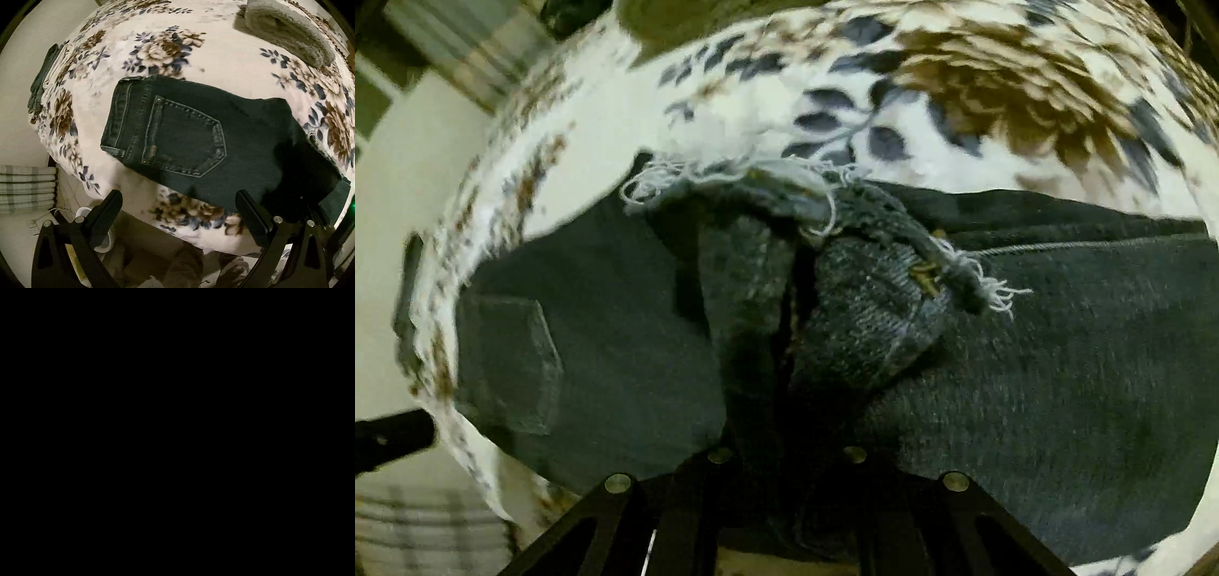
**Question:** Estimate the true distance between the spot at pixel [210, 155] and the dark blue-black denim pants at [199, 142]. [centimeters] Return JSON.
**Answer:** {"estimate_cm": 2.6}

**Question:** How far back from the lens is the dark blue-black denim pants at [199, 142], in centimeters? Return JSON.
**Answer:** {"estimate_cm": 20.2}

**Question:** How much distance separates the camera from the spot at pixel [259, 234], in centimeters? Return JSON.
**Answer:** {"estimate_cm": 6.1}

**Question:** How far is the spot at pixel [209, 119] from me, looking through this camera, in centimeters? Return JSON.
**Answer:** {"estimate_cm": 19.7}

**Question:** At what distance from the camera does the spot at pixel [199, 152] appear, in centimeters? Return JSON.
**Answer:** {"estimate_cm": 20.3}

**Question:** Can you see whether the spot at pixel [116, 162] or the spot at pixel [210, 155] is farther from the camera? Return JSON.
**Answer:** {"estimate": "spot at pixel [116, 162]"}

